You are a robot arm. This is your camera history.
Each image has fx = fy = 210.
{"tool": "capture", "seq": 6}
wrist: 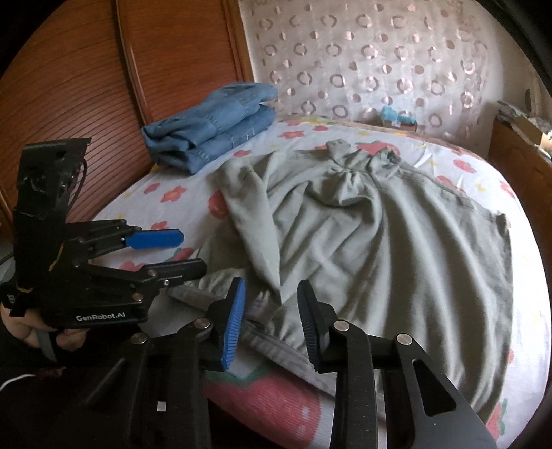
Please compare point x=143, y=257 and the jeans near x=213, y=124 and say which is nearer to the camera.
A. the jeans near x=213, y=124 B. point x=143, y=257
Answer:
B. point x=143, y=257
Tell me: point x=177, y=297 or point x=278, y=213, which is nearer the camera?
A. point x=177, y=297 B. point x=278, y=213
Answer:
A. point x=177, y=297
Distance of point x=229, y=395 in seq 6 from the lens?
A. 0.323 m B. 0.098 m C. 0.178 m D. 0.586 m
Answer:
B. 0.098 m
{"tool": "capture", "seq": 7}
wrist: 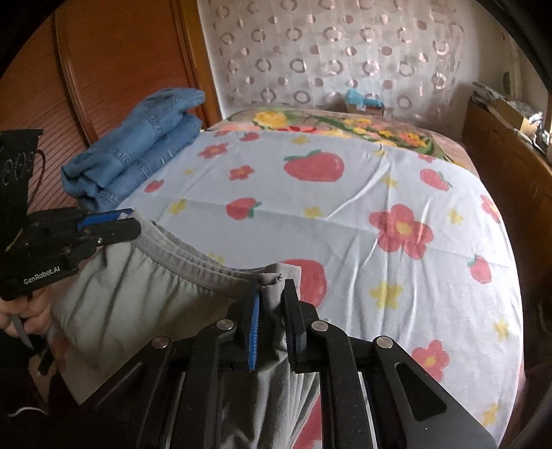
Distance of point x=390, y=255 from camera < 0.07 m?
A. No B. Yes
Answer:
A. No
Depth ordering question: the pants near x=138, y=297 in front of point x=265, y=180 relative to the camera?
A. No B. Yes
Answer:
B. Yes
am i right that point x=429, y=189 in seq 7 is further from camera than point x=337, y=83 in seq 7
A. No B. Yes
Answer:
A. No
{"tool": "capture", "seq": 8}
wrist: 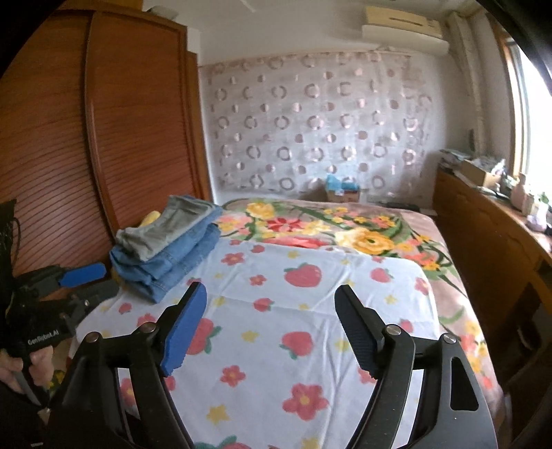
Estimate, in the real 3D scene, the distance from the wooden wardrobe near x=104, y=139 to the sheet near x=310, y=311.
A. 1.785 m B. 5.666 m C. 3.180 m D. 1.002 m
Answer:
D. 1.002 m
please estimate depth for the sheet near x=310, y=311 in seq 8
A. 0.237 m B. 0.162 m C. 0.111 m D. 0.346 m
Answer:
D. 0.346 m
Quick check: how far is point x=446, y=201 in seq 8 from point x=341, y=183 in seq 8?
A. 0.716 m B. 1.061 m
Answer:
B. 1.061 m
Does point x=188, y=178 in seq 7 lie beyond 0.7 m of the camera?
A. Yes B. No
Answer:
B. No
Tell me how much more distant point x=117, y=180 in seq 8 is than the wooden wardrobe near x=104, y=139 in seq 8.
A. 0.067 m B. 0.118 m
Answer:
B. 0.118 m
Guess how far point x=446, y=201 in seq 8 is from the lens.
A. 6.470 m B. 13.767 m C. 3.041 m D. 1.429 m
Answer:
D. 1.429 m
